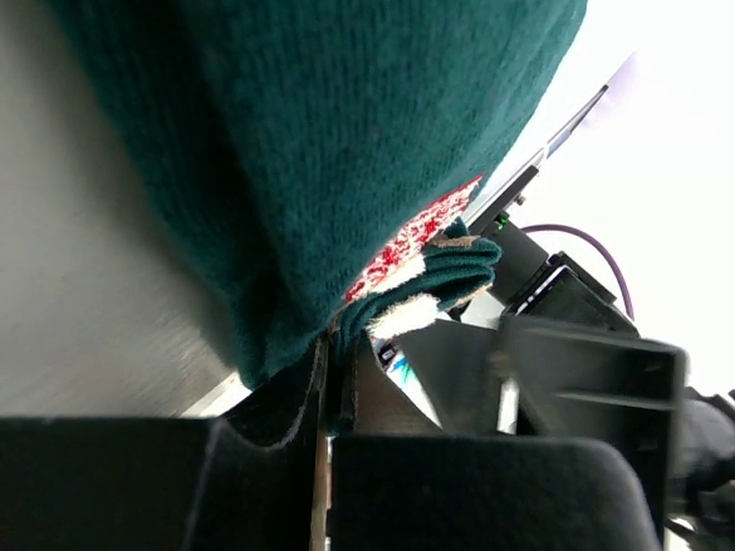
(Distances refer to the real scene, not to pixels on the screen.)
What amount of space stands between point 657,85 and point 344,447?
65.3 cm

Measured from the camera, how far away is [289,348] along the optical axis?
0.12 meters

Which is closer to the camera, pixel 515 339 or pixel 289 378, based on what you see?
pixel 289 378

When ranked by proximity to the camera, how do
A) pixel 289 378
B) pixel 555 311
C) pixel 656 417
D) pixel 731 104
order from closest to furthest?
pixel 289 378
pixel 656 417
pixel 555 311
pixel 731 104

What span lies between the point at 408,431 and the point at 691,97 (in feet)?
2.03

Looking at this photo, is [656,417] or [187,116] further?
[656,417]

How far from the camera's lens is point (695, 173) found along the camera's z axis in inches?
22.76

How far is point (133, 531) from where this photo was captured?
2.9 centimetres

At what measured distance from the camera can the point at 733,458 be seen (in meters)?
0.26

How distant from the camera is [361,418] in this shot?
82 mm

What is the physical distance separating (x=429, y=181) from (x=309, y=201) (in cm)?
3.1

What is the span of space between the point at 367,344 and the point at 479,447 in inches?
3.64

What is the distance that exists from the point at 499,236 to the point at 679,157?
0.31 metres

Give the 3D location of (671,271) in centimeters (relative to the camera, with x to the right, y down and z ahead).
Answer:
(41.2, -0.5, 66.4)

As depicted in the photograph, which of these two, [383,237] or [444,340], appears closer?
[383,237]

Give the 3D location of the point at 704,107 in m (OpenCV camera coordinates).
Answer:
(0.368, -0.184, 0.535)

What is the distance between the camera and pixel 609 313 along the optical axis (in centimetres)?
40.3

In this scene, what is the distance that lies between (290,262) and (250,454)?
0.06m

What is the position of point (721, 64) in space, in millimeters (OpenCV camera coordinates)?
(364, -217, 505)

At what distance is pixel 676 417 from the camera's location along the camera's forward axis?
0.18m

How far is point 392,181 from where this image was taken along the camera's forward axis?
9.3 cm

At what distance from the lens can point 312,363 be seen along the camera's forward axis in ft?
0.36

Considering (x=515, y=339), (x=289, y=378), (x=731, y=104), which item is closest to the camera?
(x=289, y=378)
